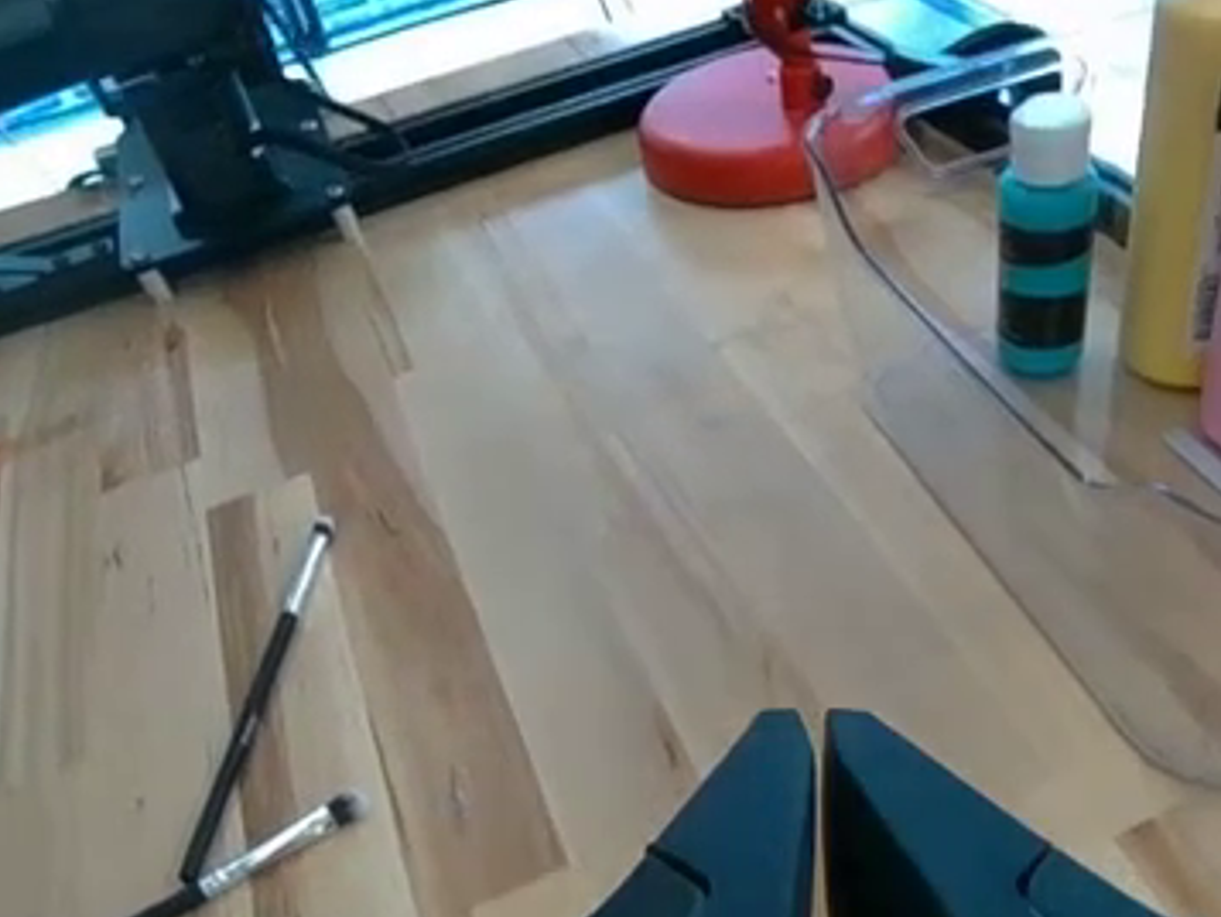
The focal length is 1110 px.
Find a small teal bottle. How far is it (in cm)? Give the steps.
Pixel: (1048, 186)
Endpoints: (1043, 375), (1051, 94)
Span in pixels = sqrt((1051 - 1043)**2 + (375 - 94)**2) = 281 px
Real span ~ 10.3 cm
Distance = focal length * real span / span in pixels = 1110 * 10.3 / 281 = 40.7 cm
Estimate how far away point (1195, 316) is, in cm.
38.5
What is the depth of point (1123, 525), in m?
0.373
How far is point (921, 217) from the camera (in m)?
0.535
